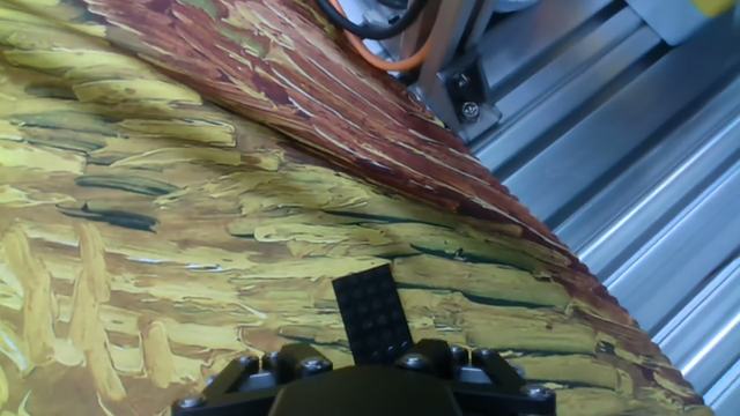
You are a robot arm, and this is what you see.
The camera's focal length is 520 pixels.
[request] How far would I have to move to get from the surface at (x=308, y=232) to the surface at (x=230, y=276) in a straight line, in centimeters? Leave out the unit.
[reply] 4.5
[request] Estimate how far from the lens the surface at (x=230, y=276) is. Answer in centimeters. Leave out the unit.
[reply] 26.5
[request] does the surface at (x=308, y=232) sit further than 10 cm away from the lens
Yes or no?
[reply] yes
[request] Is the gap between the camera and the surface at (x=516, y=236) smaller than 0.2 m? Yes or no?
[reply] no
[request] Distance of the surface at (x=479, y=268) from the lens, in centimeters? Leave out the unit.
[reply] 26.9
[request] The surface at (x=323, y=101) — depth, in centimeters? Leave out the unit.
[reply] 29.0
